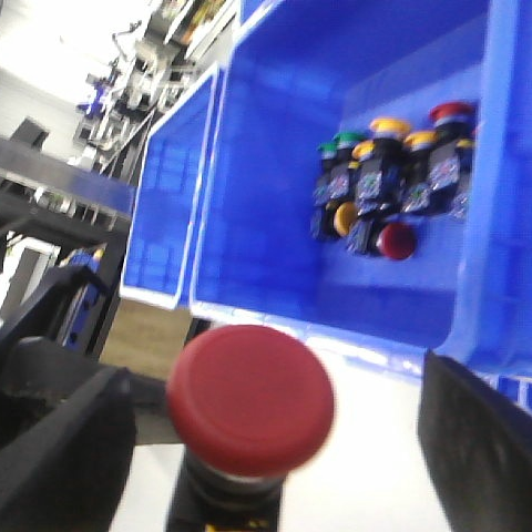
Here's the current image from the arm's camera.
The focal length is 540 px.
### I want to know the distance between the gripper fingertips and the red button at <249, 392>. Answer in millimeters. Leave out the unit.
7

